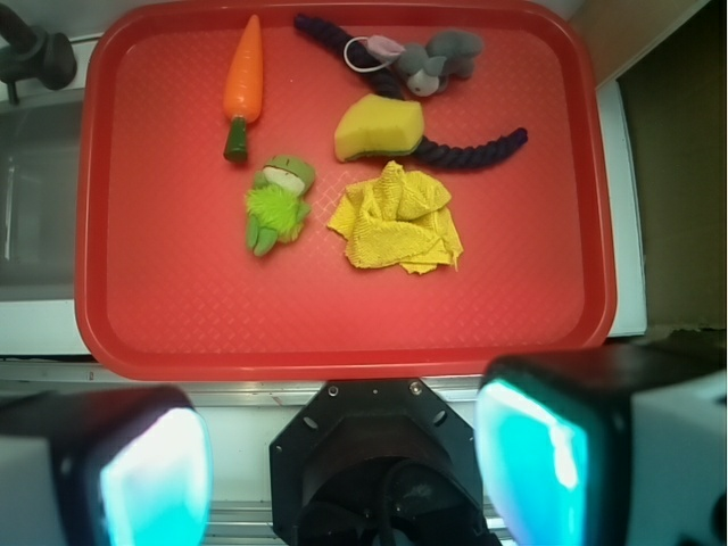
[request] Straight-line distance, point x=223, y=224 to the green plush toy @ x=275, y=205 in cm? Tell me briefly.
[reply] Looks like 5.5 cm.
[request] Where in the image do you see the toy carrot, and how far from the camera (in cm)?
[reply] x=242, y=79, 26.8 cm
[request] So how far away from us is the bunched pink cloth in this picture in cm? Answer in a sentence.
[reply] There isn't a bunched pink cloth in this view.
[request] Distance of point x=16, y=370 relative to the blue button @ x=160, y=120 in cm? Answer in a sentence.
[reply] I can't see the blue button here.
[request] Give a pixel on the yellow cloth, and its distance along the optical axis in cm.
[reply] x=397, y=220, 26.8 cm
[request] How far is it from point x=299, y=197 over to point x=54, y=320 in cm? Answer in a sentence.
[reply] The distance is about 21.8 cm.
[request] How far away does the pale-yellow sponge block sit from the point where this was shot in cm? Tell me briefly.
[reply] 24.9 cm from the camera.
